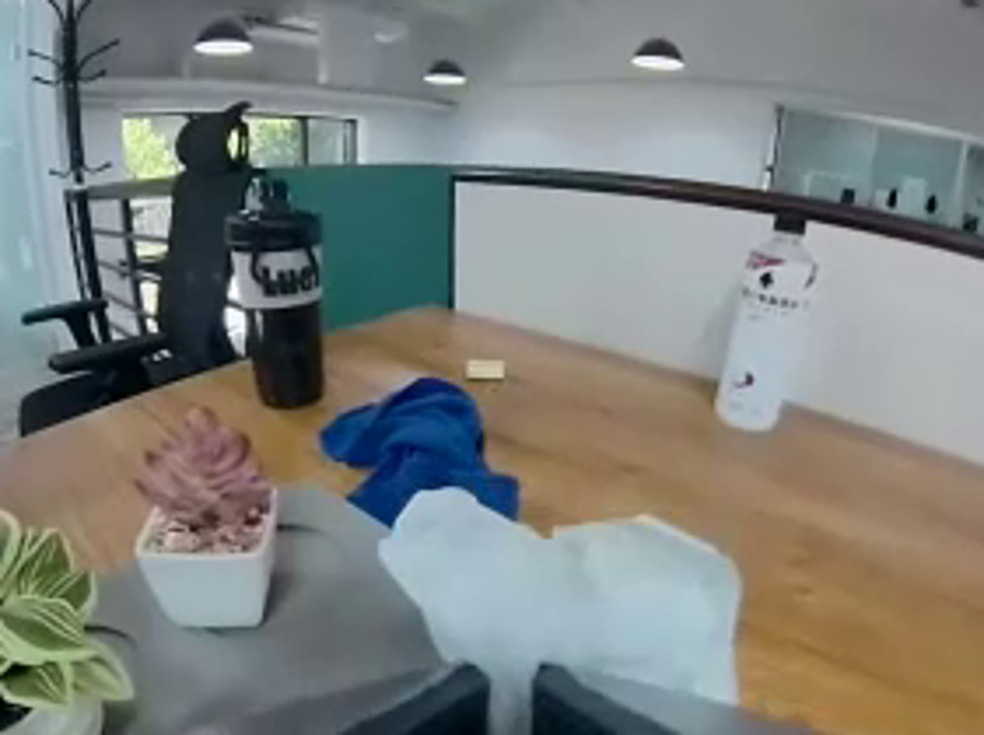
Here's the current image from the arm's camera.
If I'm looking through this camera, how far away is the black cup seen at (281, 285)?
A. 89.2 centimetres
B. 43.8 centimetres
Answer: B. 43.8 centimetres
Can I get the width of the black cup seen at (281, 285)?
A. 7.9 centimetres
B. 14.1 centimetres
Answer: A. 7.9 centimetres
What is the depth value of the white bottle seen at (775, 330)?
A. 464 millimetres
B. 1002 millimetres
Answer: A. 464 millimetres
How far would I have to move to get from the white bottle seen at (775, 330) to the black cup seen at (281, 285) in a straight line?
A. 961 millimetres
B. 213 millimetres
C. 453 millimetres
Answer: C. 453 millimetres
